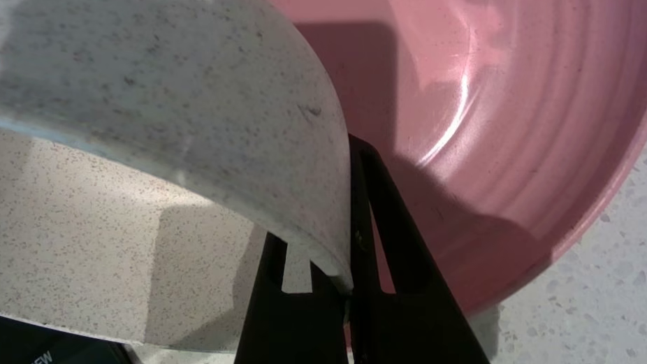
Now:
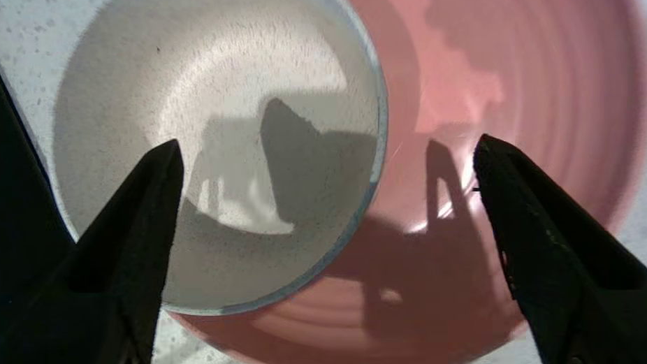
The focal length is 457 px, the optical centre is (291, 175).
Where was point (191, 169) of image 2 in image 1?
hidden
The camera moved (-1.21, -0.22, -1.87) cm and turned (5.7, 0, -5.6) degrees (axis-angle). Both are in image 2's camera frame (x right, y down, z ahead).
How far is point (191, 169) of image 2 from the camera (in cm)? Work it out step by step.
Match in image 1: hidden, so can't triangulate
Depth by eye ~ 18.9 cm
